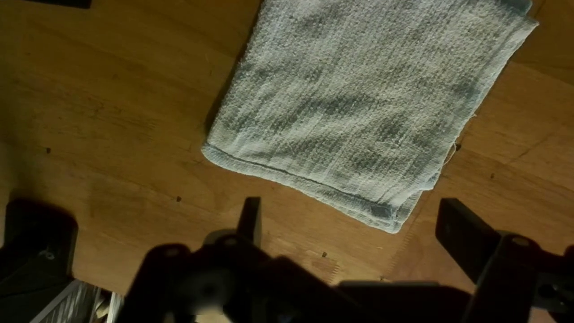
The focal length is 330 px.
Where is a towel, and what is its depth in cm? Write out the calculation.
Location: (365, 75)
Opposite edges: (252, 33), (465, 122)
Apparent size = sqrt((465 - 252)**2 + (122 - 33)**2) = 231 px
True size ~ 18.9 cm
Distance from the camera = focal length * true size / apparent size = 330 * 18.9 / 231 = 27.0 cm
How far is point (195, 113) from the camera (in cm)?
30.4
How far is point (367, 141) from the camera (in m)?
0.293
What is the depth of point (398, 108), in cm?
28.0
